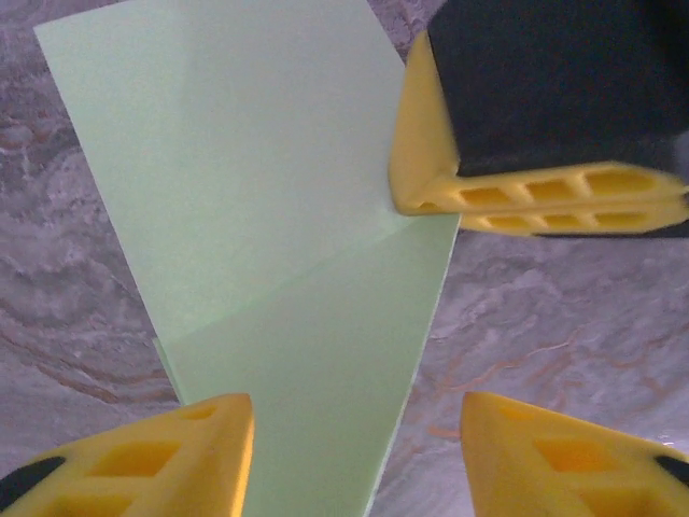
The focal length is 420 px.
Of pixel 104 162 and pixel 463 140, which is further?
pixel 104 162

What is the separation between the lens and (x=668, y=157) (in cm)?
5.7

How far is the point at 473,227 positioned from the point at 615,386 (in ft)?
0.322

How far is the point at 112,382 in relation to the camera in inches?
5.80

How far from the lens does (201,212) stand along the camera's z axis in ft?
0.501

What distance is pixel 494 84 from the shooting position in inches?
2.87

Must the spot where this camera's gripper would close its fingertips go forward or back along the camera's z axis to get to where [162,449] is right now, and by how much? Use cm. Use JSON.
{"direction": "back", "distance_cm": 2.3}

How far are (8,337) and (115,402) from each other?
46mm

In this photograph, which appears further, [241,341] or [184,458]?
[241,341]

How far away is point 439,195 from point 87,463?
0.078 meters

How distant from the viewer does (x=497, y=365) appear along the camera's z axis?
0.157m

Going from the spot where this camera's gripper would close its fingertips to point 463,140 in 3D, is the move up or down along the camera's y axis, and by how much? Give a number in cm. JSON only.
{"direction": "up", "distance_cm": 5.6}

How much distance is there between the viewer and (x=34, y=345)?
14.9cm

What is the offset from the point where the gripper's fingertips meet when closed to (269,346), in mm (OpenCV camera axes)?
(-28, -6, 49)

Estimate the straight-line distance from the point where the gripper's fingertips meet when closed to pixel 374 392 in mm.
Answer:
46

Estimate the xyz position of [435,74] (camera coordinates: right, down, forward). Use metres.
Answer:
(0.017, -0.037, 0.084)

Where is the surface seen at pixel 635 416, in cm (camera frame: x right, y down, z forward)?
(10.6, 5.8, 15.5)

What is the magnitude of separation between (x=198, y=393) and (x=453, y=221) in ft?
0.328

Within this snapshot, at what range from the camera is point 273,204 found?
152 mm

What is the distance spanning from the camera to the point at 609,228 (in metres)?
0.091

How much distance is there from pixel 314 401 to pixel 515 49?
111 mm

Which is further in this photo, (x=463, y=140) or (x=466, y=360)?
(x=466, y=360)

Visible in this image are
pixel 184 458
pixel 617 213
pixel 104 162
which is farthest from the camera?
pixel 104 162

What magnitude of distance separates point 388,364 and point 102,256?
0.113 metres

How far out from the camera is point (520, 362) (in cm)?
15.7

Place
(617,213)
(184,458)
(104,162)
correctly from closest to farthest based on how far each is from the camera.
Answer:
(184,458) → (617,213) → (104,162)

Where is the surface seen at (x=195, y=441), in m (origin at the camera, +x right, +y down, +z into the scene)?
(-0.025, 0.030, 0.069)
